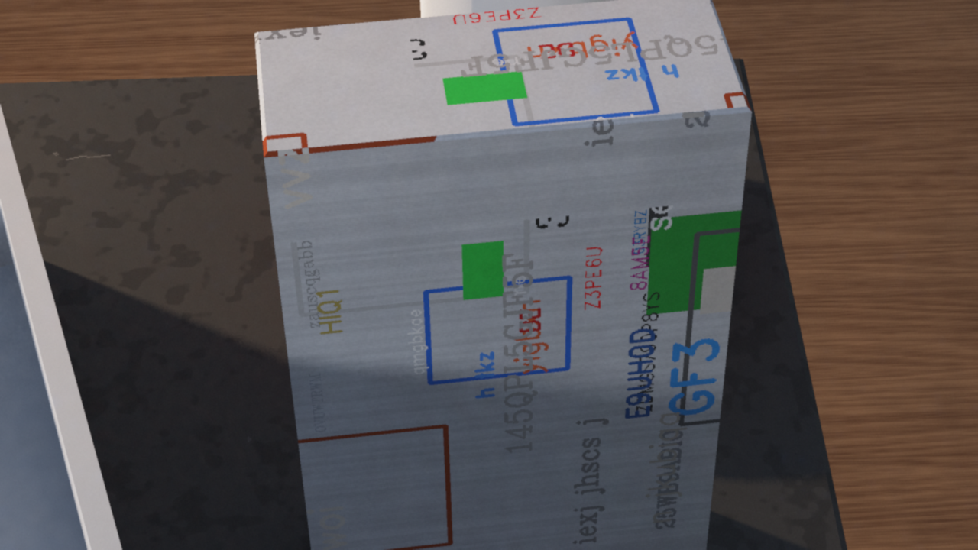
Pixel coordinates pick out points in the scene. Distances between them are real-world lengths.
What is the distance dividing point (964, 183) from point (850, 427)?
0.32 metres

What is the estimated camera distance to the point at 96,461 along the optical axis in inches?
15.14

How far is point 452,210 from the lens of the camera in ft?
1.30

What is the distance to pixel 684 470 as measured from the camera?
0.46 m

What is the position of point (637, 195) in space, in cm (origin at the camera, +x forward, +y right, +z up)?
(40.0, 3.0, 1.6)

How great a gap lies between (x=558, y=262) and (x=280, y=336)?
0.599 ft

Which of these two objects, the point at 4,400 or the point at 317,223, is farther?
the point at 4,400

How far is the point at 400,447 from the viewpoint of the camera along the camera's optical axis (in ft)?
1.46

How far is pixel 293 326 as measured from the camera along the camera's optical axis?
16.25 inches

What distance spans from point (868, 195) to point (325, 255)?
1.39 meters

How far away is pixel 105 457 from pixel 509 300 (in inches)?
6.82

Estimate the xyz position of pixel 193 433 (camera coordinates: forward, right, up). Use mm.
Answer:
(549, -82, -44)

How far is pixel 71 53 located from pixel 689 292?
1.56m

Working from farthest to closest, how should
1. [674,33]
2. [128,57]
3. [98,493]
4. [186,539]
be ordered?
1. [128,57]
2. [186,539]
3. [674,33]
4. [98,493]

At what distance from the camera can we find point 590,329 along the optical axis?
425 mm

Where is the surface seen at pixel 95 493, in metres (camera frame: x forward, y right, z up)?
(0.379, -0.075, -0.042)

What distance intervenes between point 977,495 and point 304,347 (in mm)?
1165

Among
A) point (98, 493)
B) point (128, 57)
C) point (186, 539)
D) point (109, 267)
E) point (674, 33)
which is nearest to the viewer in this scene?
point (98, 493)

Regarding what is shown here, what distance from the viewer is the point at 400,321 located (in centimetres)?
41.6

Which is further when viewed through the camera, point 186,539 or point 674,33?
point 186,539

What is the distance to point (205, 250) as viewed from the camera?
0.60 meters

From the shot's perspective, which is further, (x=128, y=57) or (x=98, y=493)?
(x=128, y=57)

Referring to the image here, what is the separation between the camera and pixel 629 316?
1.391ft
